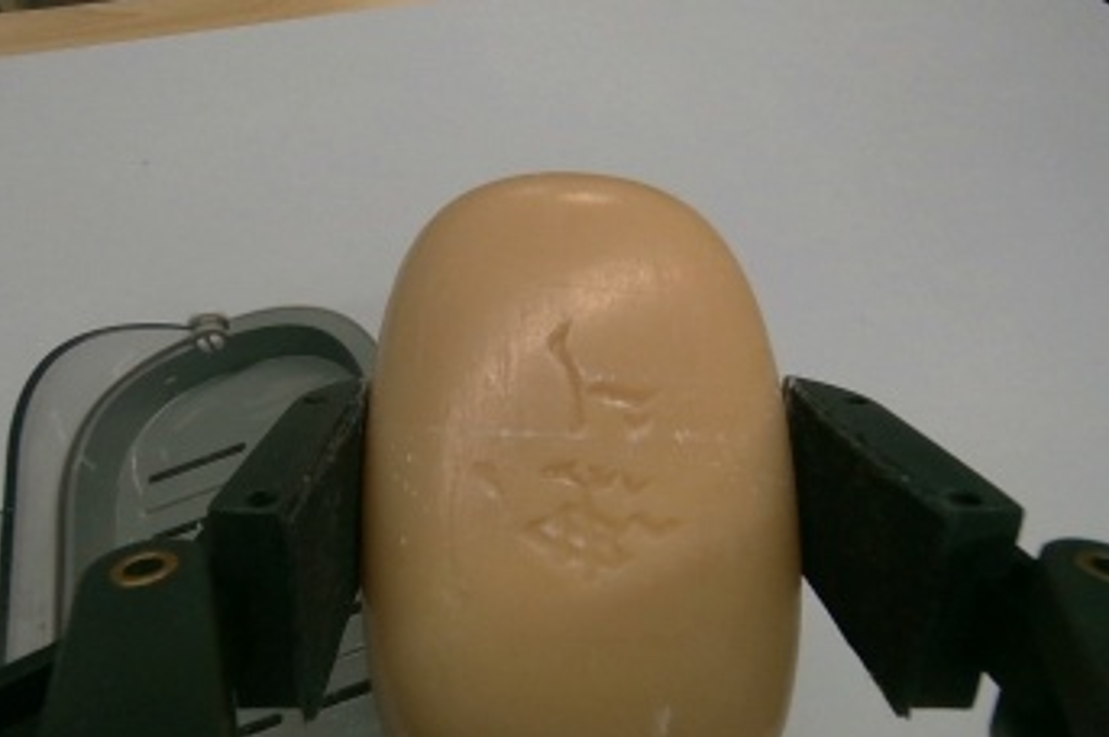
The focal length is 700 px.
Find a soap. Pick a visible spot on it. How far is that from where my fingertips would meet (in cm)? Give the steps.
Where the fingertips would meet: pixel (561, 434), depth ≈ 11.4 cm
Soap: pixel (583, 567), depth ≈ 7.5 cm
Ahead = object depth − fingertip depth = 7.5 − 11.4 = -3.9 cm
Right of the fingertips ≈ -0.1 cm
Down from the fingertips ≈ 1.2 cm
Distance = √(ahead² + right² + down²) = √((-3.9)² + (-0.1)² + 1.2²) = 4.1 cm
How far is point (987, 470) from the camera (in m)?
0.238
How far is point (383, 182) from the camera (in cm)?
28.7
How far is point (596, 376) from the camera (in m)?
0.081
